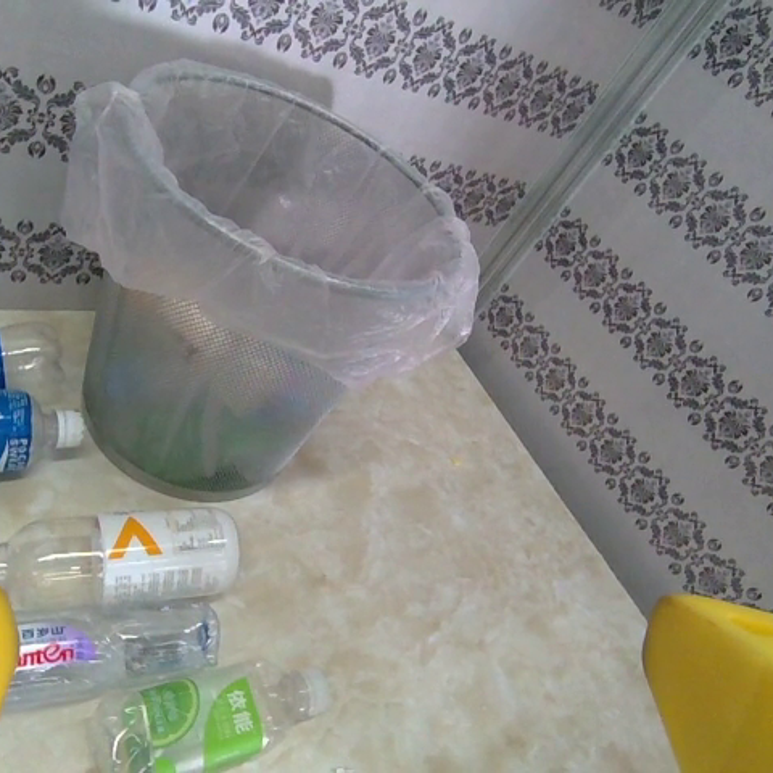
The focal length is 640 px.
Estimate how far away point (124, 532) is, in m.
0.44
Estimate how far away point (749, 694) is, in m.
0.07
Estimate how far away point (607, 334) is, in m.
0.78
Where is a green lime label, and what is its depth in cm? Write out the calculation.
Position in the image: (173, 701)
Endpoints: (167, 684), (178, 739)
Span in pixels = √((178 - 167)² + (739 - 684)²) = 56 px
True span ≈ 3.3 cm
Depth = focal length × true span / span in pixels = 640 × 3.3 / 56 = 37.7 cm
